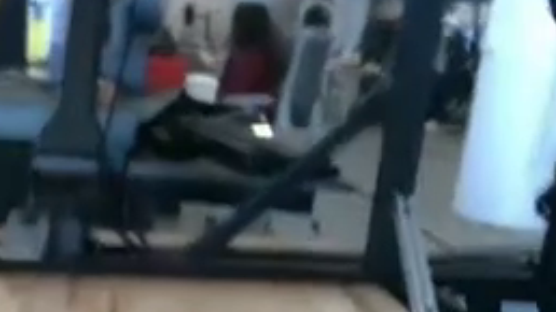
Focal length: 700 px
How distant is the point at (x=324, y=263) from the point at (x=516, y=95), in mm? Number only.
2834
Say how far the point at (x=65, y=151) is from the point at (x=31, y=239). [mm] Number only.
96
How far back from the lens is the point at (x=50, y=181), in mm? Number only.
695
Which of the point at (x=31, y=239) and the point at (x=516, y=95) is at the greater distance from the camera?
point at (x=516, y=95)
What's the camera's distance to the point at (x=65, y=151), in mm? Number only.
688
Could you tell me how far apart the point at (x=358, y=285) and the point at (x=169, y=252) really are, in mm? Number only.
178
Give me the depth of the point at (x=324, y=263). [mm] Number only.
682
